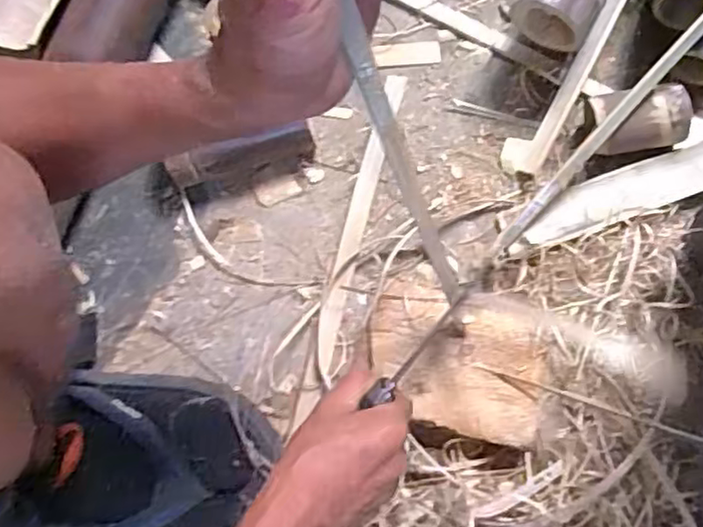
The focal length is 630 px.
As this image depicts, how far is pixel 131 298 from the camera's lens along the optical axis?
0.67 meters

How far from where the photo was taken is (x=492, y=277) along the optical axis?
615 millimetres

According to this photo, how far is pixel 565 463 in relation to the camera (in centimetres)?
56.2

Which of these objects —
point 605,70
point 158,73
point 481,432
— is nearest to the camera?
point 158,73

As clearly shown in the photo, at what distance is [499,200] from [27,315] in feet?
1.55

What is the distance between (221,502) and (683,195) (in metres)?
0.50

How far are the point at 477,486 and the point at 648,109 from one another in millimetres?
383

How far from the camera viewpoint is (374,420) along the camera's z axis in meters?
0.49

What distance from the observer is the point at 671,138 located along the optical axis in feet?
1.92

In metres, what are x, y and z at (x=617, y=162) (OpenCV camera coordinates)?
(0.278, -0.103, 0.612)

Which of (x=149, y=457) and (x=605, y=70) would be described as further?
(x=605, y=70)

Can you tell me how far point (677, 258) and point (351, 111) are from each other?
371 mm

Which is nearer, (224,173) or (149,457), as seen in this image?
(149,457)

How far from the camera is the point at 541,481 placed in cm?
55.7

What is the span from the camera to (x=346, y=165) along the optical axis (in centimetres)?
67.5

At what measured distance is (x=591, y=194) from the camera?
609 mm

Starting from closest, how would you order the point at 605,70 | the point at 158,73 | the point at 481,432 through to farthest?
the point at 158,73
the point at 481,432
the point at 605,70

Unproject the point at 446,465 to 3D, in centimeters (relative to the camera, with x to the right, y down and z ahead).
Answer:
(9.0, 17.2, 59.0)

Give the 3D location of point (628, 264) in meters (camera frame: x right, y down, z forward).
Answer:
(0.268, 0.003, 0.579)

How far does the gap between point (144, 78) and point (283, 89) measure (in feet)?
0.26

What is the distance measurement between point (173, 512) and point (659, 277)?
45.5cm

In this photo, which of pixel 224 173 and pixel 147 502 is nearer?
pixel 147 502

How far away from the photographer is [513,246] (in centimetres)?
61.3
